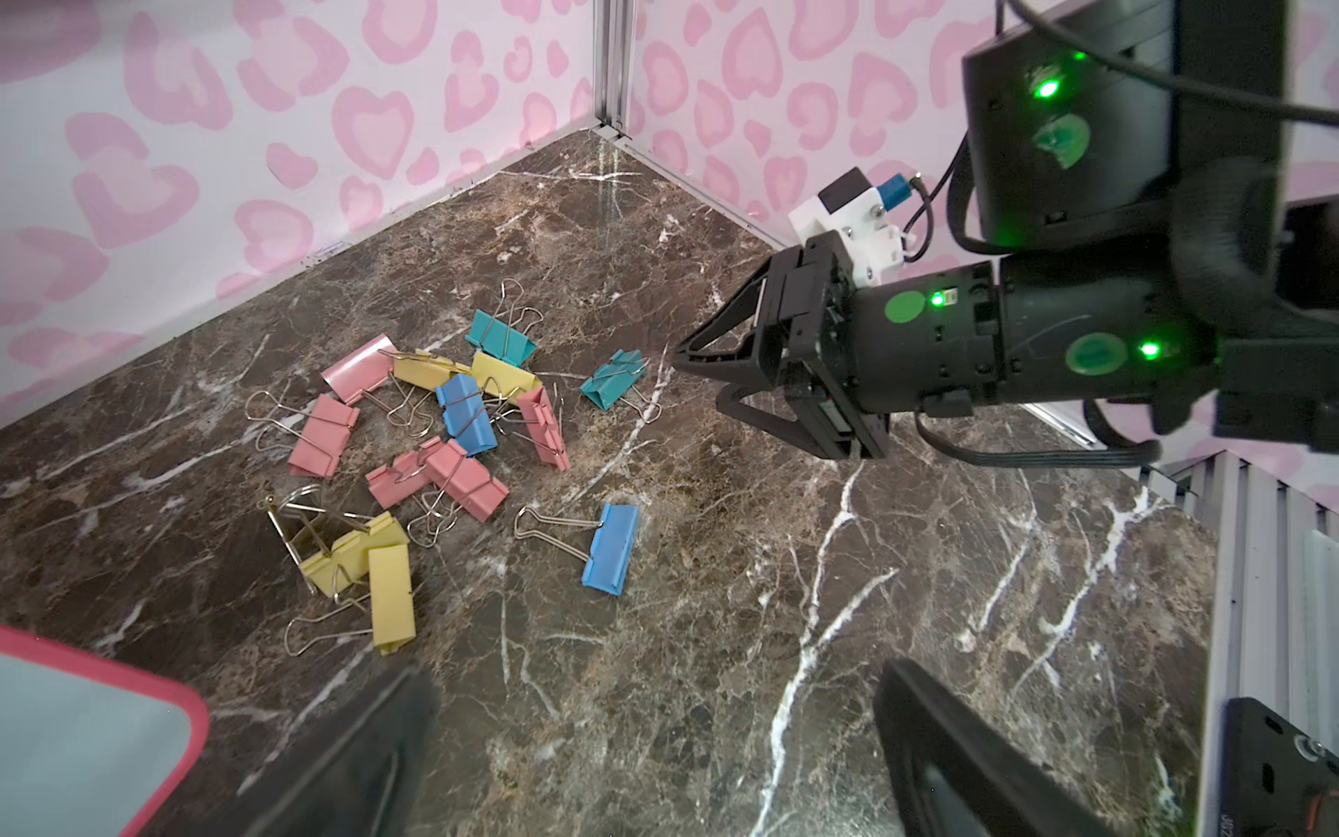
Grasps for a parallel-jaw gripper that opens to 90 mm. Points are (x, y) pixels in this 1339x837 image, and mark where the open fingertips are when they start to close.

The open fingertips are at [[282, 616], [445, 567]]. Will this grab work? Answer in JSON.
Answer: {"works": true}

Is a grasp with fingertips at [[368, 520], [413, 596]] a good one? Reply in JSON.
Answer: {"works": false, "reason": "finger_hits_object"}

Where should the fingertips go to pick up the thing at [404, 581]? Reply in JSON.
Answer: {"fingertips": [[354, 603], [421, 515]]}

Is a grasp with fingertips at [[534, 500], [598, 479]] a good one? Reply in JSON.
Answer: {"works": false, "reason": "misses"}

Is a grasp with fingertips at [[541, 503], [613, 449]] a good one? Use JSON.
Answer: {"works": false, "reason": "misses"}

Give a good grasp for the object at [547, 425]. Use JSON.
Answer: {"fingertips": [[517, 448], [571, 425]]}

